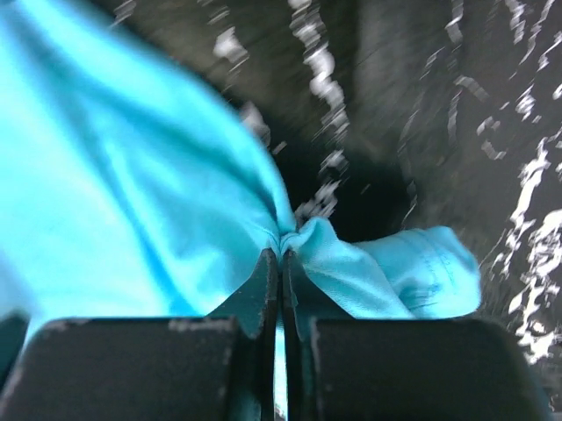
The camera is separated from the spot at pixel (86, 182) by 7.2 inches.
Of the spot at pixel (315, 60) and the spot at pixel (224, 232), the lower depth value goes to the spot at pixel (315, 60).
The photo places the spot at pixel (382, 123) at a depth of 6.4 inches.
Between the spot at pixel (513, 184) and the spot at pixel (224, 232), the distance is 6.0 inches.
